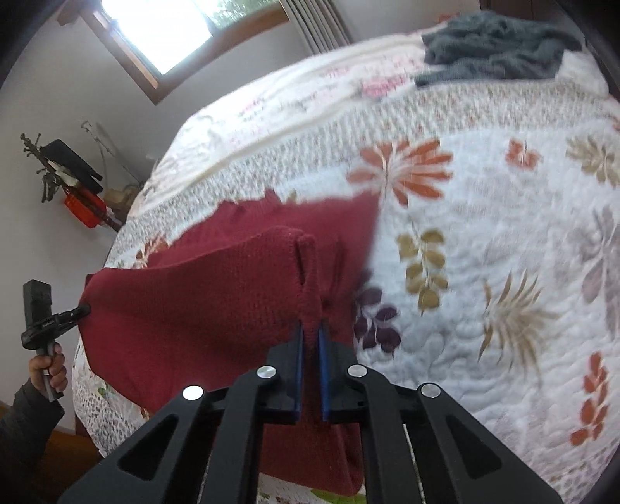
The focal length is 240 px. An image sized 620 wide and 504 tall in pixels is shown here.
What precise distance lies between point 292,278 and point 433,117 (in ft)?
1.263

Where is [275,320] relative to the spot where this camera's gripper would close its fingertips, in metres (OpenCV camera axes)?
(-0.022, -0.003, 0.010)

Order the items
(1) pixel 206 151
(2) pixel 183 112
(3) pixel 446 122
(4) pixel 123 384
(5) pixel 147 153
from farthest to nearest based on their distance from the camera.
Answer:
(5) pixel 147 153 > (2) pixel 183 112 > (1) pixel 206 151 > (3) pixel 446 122 > (4) pixel 123 384

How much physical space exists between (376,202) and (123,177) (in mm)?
2805

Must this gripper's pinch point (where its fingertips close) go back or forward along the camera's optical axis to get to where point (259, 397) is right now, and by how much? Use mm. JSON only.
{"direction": "back", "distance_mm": 61}

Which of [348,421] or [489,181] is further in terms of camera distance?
[489,181]

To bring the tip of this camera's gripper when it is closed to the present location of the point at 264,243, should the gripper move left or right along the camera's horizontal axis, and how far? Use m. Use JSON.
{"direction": "left", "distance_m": 0.031}

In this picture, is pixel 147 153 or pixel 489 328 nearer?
pixel 489 328

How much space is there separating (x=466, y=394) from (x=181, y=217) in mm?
635

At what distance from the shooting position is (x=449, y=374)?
0.512ft

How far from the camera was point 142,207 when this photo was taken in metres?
0.767

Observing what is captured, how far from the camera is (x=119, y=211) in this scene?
5.658ft

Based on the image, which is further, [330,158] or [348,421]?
[330,158]

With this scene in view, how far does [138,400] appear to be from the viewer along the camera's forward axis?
0.591ft

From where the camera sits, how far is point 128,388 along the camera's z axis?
0.183 metres

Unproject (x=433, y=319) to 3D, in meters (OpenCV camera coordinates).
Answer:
(0.107, 0.049, 0.184)

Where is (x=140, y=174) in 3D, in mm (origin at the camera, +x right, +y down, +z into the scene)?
(-1951, -1025, 2065)

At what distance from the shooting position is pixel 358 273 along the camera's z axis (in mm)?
236

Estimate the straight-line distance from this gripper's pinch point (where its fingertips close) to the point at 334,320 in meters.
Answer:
0.087

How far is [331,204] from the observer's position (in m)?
0.311

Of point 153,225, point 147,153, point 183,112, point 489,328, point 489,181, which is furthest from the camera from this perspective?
point 147,153

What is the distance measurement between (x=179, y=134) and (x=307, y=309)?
139.5 cm

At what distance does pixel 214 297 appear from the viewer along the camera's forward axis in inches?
6.44

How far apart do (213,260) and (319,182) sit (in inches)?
9.88

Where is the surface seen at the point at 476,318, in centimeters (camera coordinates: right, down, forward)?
(14.3, 4.8, 16.5)

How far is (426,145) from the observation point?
0.947 ft

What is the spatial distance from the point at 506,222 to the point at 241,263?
0.851 ft
